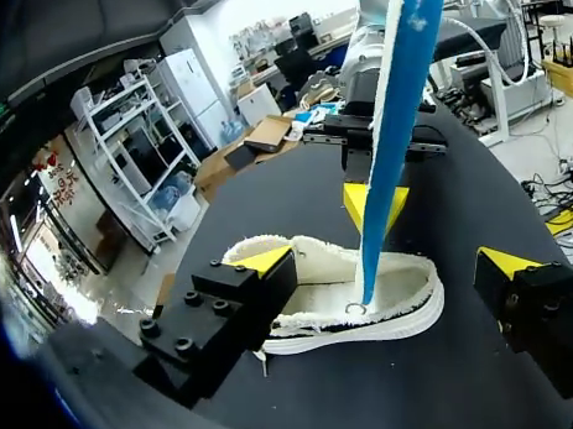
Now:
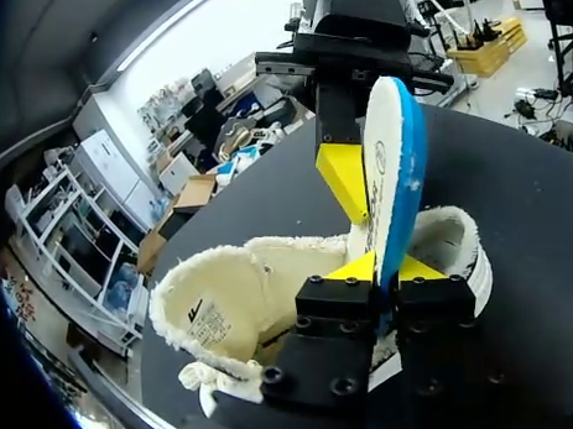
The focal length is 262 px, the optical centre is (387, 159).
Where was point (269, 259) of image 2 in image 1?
[305, 248]
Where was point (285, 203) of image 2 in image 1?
[337, 186]
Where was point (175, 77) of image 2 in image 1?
[272, 14]
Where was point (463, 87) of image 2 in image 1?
[548, 101]
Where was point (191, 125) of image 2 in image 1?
[280, 63]
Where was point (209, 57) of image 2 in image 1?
[311, 2]
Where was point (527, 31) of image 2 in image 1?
out of view
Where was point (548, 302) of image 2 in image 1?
[457, 343]
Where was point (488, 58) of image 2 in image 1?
out of view
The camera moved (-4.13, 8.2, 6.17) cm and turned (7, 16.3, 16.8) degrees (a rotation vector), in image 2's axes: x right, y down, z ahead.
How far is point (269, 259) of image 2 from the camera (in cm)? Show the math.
Same point in image 1: (305, 248)
Lens distortion: too large to triangulate
Depth ≈ 12.6 cm
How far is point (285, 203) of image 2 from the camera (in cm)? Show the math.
Same point in image 1: (337, 186)
Lens distortion: too large to triangulate
Depth ≈ 34.8 cm
